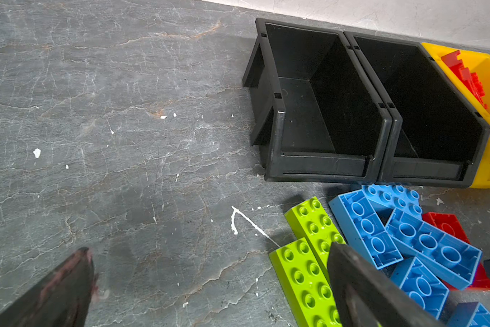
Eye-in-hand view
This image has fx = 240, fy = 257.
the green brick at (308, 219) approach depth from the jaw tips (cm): 10.7
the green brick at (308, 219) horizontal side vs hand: right
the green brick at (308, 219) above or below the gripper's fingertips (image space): above
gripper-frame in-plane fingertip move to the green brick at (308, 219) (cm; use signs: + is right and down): (9.3, 8.8)
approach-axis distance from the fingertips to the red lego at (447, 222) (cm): 12.5
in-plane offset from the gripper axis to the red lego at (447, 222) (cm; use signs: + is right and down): (25.4, 11.3)
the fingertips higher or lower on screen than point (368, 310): higher
